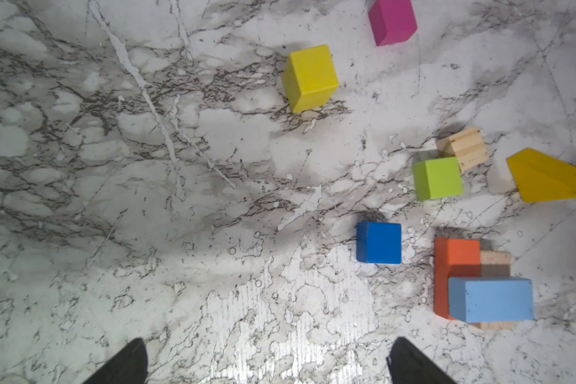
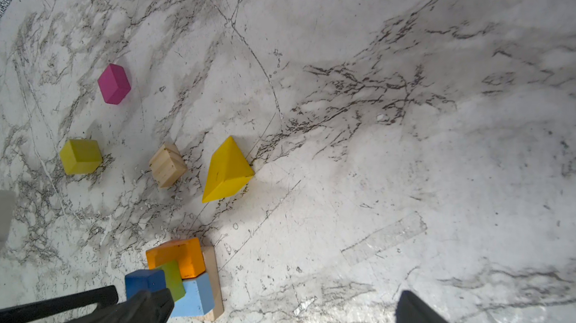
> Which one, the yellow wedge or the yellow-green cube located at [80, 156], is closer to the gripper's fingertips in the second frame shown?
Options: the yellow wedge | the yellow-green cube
the yellow wedge
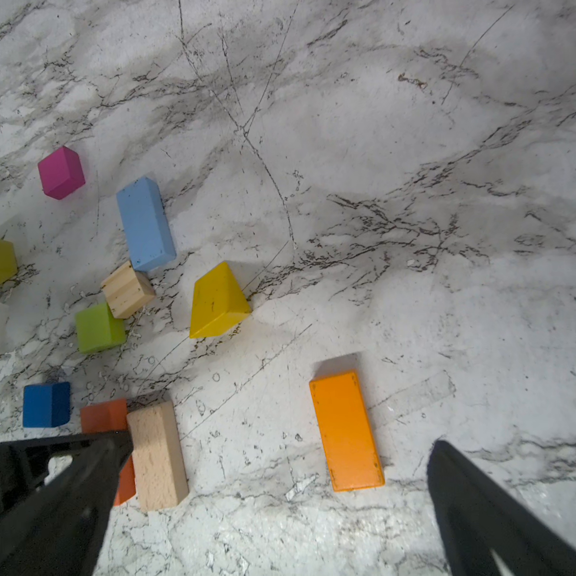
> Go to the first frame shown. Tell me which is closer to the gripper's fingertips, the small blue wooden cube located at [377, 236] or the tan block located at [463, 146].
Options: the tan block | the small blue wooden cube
the small blue wooden cube
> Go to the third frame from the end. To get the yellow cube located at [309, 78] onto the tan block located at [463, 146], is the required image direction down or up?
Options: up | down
down
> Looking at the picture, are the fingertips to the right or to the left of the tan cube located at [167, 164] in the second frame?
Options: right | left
right
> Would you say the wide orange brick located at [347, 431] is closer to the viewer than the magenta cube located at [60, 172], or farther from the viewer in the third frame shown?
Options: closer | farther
closer
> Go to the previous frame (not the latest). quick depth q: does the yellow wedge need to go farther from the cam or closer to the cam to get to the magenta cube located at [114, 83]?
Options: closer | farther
farther
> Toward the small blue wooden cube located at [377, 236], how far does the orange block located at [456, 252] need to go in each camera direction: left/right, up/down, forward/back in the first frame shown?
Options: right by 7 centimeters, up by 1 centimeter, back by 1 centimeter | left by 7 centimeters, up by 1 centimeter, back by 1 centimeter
left by 7 centimeters, up by 1 centimeter, back by 1 centimeter
